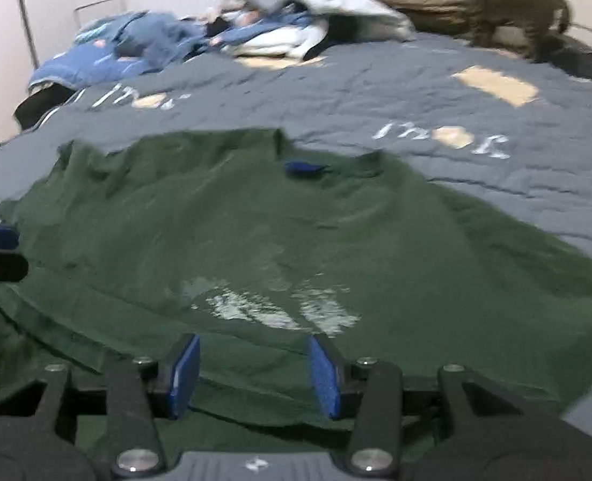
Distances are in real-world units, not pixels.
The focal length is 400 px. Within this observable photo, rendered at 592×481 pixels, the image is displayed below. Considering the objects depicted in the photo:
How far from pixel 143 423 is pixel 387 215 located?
1.092 ft

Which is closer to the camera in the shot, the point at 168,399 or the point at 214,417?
the point at 168,399

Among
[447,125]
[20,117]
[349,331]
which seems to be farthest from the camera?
[20,117]

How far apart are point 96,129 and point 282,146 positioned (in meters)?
0.368

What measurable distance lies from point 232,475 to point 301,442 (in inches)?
6.79

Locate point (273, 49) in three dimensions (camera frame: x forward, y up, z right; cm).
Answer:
(95.3, 49.6, -4.8)

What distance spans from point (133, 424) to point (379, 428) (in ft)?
0.147

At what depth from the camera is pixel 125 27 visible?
95.5 cm

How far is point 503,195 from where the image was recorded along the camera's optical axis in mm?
426

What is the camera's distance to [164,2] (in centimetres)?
202.3

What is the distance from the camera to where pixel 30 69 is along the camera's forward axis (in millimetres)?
1668

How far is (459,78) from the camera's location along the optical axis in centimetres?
79.1

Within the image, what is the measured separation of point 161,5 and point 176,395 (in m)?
2.564

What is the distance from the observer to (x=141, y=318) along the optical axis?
280 mm

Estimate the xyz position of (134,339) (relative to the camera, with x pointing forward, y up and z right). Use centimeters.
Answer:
(26.4, -7.1, -11.5)

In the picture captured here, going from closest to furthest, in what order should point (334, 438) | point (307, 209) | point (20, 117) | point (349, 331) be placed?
point (334, 438)
point (349, 331)
point (307, 209)
point (20, 117)

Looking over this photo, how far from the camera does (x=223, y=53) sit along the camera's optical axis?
1.003 metres

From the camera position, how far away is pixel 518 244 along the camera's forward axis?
1.003 ft

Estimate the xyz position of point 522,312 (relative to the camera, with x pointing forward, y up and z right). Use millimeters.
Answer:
(262, -52, 171)

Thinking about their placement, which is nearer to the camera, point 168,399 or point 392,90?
point 168,399

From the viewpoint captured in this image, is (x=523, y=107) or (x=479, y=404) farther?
(x=523, y=107)

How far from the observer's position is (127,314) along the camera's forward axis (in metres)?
0.282

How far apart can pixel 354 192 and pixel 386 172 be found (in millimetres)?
44
